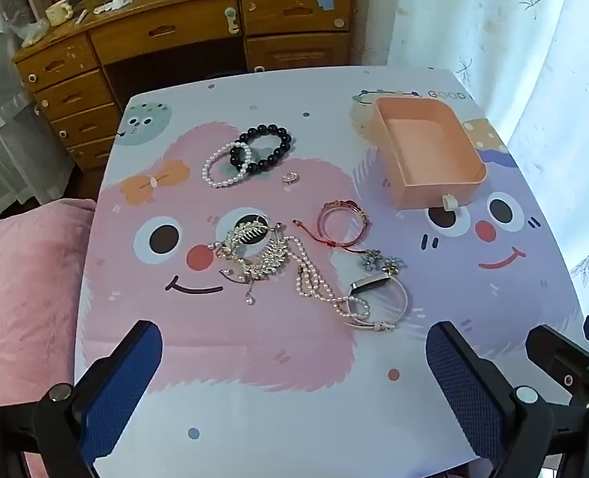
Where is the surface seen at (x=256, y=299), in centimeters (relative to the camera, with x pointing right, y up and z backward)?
(-4.1, -6.5, -35.0)

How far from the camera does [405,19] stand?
0.543 m

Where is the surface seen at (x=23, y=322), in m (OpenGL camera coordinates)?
(-0.530, -0.167, -0.458)

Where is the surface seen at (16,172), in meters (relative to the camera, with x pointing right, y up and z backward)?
(-1.200, 0.283, -1.000)

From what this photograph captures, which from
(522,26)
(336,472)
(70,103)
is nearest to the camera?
(336,472)

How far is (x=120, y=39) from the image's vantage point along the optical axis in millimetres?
774

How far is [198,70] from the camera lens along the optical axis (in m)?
0.990

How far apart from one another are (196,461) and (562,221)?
0.556 m

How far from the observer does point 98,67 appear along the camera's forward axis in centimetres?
84.1

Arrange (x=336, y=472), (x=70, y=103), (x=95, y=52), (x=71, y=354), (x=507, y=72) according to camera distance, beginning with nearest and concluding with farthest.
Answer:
(x=336, y=472), (x=507, y=72), (x=71, y=354), (x=95, y=52), (x=70, y=103)

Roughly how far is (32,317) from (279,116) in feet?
1.961

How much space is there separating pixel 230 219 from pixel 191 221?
5.1cm

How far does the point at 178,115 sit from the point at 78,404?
53.3 cm

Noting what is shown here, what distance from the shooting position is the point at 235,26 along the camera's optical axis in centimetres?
81.8

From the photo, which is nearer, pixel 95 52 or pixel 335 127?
pixel 335 127

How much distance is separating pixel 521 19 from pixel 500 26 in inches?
1.71

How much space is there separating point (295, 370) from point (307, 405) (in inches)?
1.51

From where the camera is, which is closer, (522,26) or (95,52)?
(522,26)

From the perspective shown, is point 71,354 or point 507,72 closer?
point 507,72

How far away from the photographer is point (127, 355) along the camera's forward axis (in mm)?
86

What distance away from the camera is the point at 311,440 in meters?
0.276

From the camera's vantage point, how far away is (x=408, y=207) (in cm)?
39.7

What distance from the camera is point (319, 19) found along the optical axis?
2.713ft
